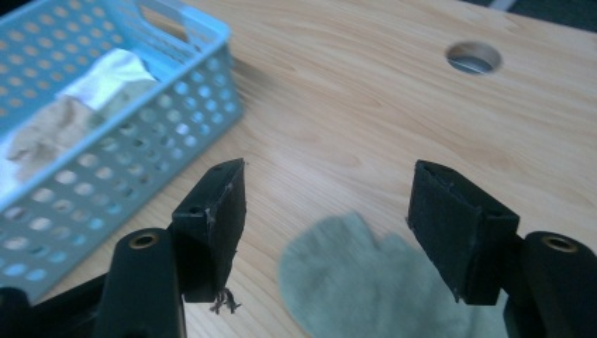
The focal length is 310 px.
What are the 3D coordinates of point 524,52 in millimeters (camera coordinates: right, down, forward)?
(219, -112, 293)

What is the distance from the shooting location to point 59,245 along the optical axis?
0.660ft

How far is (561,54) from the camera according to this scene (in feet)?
0.94

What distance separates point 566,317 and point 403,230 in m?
0.17

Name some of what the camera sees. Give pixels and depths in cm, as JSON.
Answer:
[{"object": "sock", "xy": [352, 280], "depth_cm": 19.0}]

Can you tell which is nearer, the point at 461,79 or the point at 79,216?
the point at 79,216

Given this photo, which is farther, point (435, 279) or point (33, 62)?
point (33, 62)

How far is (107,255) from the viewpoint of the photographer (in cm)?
22.6

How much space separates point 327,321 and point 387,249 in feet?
0.19

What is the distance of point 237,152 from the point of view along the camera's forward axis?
0.27 metres

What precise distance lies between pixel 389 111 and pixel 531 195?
0.12 meters

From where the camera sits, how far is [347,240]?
0.668 feet

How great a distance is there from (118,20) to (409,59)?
31.3cm

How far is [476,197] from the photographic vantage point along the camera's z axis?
0.07 metres

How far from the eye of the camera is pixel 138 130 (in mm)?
202

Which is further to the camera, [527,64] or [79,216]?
[527,64]

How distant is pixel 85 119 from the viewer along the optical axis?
28.1cm

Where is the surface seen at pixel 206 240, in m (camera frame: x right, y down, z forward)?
(-0.021, 0.016, 0.070)
